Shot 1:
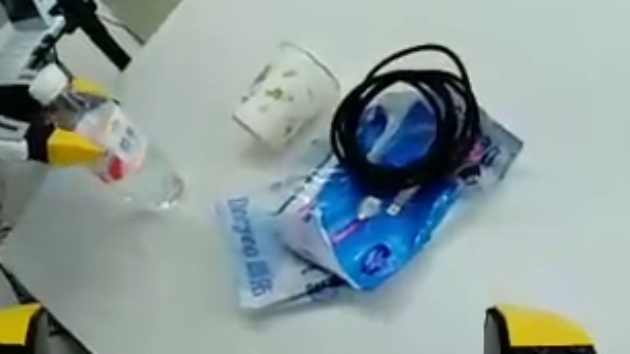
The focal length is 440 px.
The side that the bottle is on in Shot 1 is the left.
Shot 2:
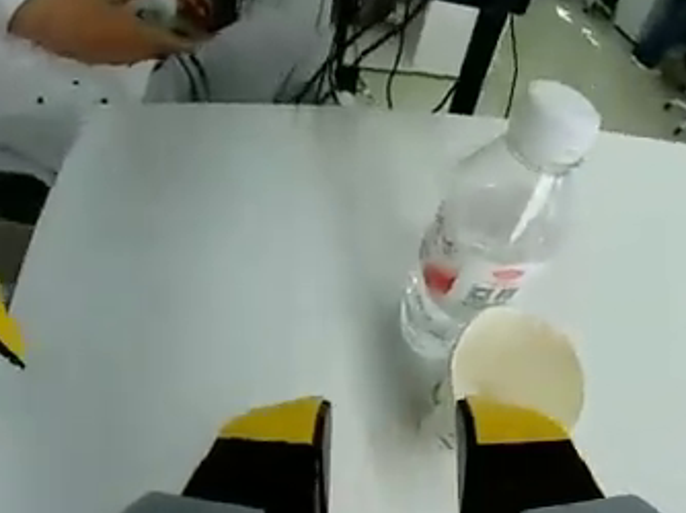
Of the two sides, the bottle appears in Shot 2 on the right.
